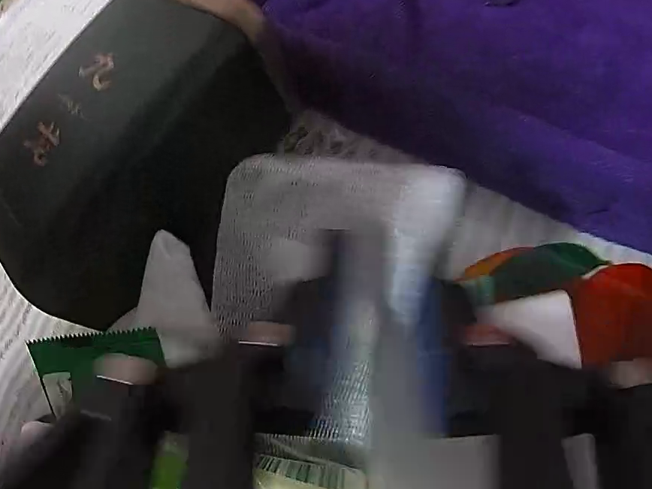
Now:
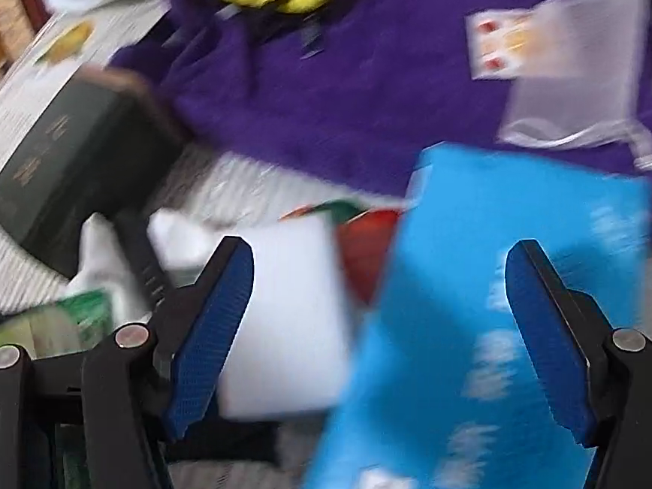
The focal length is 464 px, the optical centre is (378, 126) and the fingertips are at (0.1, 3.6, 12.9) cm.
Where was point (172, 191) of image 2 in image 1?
[281, 185]
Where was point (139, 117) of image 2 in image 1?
[251, 62]
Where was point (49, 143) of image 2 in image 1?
[86, 94]
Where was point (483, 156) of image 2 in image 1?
out of view
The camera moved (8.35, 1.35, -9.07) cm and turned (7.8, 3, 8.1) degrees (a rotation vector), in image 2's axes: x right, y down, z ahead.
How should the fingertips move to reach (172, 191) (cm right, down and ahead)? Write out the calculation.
In image 1: (281, 185)
Lens distortion: too large to triangulate
Depth ~ 26.1 cm
Right of the camera ~ -12.6 cm
Down from the camera ~ 3.9 cm
From the fingertips = (right, down, depth) - fingertips = (-12.6, 3.9, 26.1) - (0.1, 3.6, 12.9) = (-12.7, 0.3, 13.2) cm
Between the fingers? no
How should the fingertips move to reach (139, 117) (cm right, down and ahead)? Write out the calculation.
In image 1: (251, 62)
Lens distortion: too large to triangulate
Depth ~ 23.8 cm
Right of the camera ~ -13.6 cm
Down from the camera ~ -0.5 cm
From the fingertips = (right, down, depth) - fingertips = (-13.6, -0.5, 23.8) - (0.1, 3.6, 12.9) = (-13.7, -4.1, 10.9) cm
Between the fingers? no
